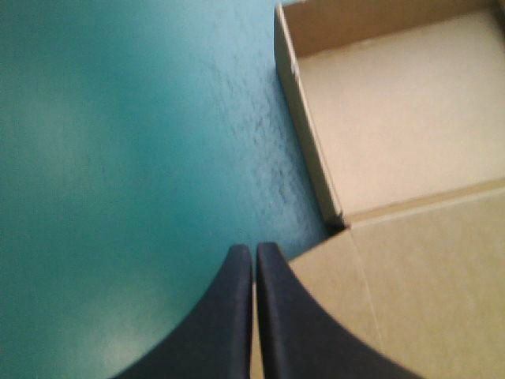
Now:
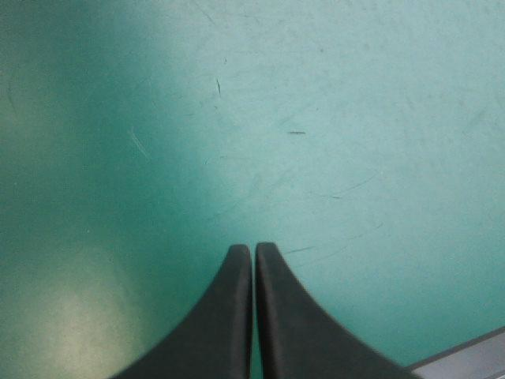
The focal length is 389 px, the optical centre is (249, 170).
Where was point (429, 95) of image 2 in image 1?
out of view
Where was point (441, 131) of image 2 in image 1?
out of view
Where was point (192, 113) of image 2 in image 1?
out of view
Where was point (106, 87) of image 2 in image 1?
out of view
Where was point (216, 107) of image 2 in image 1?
out of view
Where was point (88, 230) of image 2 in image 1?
out of view
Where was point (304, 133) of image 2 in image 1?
out of view
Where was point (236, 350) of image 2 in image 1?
on the gripper
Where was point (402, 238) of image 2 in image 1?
out of view
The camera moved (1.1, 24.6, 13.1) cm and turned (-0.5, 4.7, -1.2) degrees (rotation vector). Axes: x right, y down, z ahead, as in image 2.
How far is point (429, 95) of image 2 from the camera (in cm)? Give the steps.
In image 1: out of view, so can't triangulate
Estimated depth: about 21.8 cm
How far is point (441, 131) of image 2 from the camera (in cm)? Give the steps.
In image 1: out of view, so can't triangulate
Estimated depth: about 21.4 cm
